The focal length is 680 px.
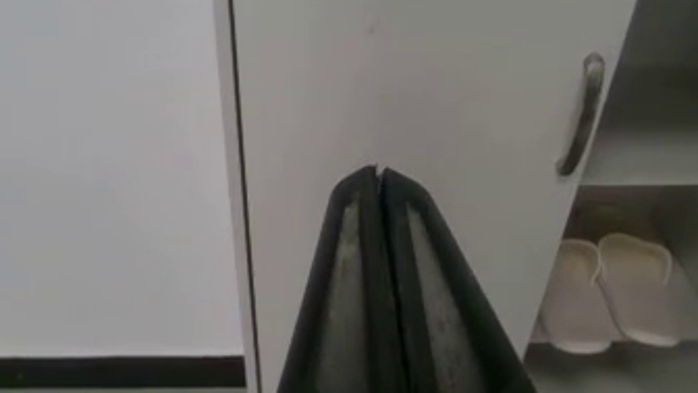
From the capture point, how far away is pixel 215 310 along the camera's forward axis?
3.280 feet

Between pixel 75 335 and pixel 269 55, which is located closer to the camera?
pixel 269 55

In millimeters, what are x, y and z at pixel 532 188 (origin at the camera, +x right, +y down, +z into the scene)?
(141, -6, 533)

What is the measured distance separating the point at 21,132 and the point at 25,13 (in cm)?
15.0

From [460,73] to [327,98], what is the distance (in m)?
0.091

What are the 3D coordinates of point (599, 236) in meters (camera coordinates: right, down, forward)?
(0.314, 0.050, 0.872)

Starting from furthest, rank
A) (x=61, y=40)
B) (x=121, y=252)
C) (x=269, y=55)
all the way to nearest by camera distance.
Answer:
(x=121, y=252), (x=61, y=40), (x=269, y=55)

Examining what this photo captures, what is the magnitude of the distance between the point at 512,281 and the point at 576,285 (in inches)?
10.11

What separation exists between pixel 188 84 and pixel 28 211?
0.959ft

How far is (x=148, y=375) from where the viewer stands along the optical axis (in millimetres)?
1062

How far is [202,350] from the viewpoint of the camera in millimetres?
1047

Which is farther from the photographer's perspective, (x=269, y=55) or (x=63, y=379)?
(x=63, y=379)

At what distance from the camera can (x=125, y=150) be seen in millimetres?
827

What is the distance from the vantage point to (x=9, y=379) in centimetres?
104.8

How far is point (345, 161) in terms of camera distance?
1.633ft

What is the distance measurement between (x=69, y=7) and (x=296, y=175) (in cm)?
38.9

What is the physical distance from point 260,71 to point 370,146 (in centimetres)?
9.8

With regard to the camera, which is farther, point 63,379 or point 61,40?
point 63,379

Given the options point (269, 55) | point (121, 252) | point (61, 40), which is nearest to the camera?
point (269, 55)

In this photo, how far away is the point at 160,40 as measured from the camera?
747 mm

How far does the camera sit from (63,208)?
2.867 ft

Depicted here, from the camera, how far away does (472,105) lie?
48.2cm

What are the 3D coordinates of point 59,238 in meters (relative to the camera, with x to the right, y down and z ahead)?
(-0.390, 0.056, 0.902)
